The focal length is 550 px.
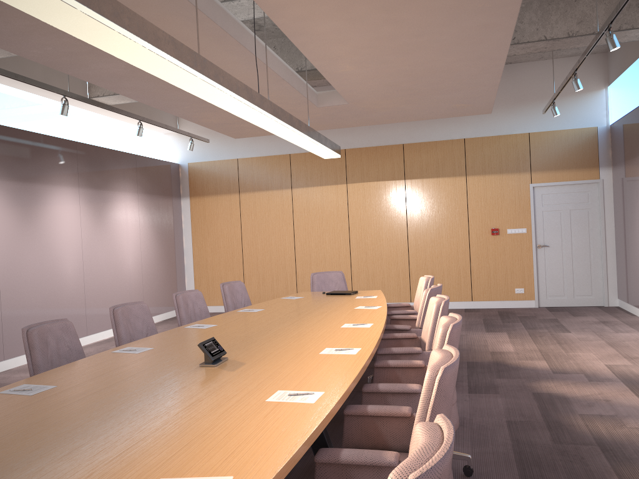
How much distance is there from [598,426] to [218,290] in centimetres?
819

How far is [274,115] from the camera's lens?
14.3ft

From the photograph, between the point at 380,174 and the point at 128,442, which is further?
the point at 380,174

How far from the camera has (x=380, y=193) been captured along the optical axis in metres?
10.2

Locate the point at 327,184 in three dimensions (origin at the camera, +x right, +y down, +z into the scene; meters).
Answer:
(0.16, -1.04, 10.49)

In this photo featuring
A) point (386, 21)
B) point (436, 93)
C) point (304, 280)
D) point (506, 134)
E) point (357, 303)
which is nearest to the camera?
point (386, 21)

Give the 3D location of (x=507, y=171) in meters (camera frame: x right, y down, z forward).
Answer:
(3.29, -1.19, 9.70)

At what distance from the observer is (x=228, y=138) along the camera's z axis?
11.0 m

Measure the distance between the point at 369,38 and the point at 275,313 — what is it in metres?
2.60

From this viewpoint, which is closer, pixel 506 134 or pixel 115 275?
pixel 115 275

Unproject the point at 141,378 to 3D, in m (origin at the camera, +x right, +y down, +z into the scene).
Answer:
(-0.97, 0.76, 3.02)

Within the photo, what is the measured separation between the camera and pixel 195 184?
11171mm

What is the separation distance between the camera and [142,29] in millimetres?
2561

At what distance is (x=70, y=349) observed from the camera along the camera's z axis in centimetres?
405

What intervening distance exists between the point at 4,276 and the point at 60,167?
1.84 meters

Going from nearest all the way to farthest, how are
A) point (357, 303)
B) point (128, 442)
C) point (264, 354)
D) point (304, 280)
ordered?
point (128, 442) → point (264, 354) → point (357, 303) → point (304, 280)

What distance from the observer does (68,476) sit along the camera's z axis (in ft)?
5.87

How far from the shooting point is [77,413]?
2455mm

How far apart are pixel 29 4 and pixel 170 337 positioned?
2.74m

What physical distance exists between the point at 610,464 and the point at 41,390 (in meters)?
3.30

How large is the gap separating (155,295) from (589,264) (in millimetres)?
7676

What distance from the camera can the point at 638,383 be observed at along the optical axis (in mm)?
4965
